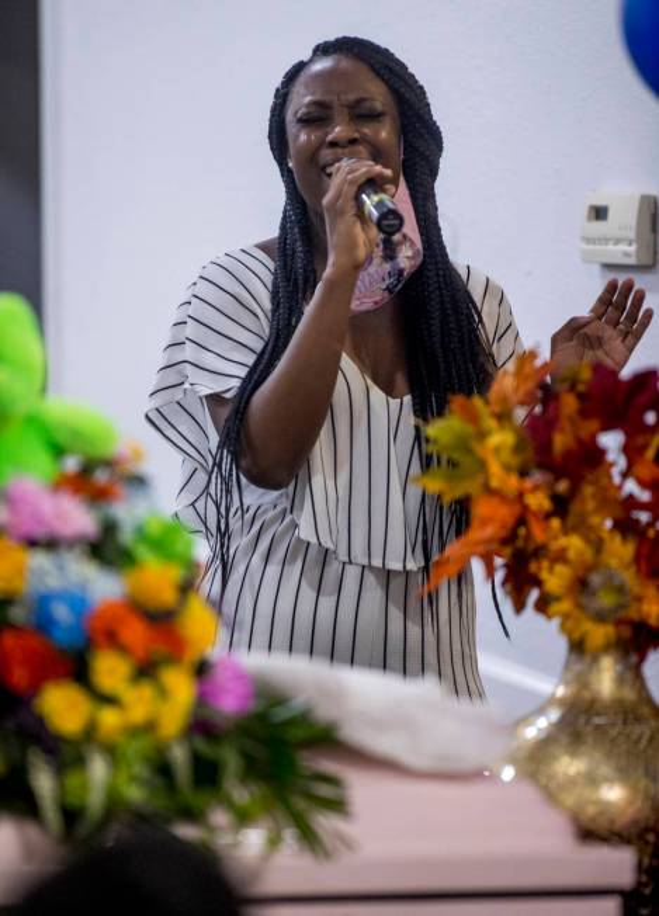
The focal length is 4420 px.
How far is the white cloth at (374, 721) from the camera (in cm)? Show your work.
Opposite edges: (238, 658), (507, 748)
True size ~ 28.3 cm
Size in the image = sqrt((507 - 238)**2 + (748 - 658)**2) = 284 px
Distance = focal length * true size / size in the image = 4420 * 28.3 / 284 = 440.4 cm
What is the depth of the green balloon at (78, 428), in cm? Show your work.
Opposite edges: (38, 416), (119, 440)
True size ~ 8.3 cm
Size in the image = sqrt((119 - 38)**2 + (440 - 416)**2) = 84 px
Distance = focal length * true size / size in the image = 4420 * 8.3 / 84 = 436.7 cm
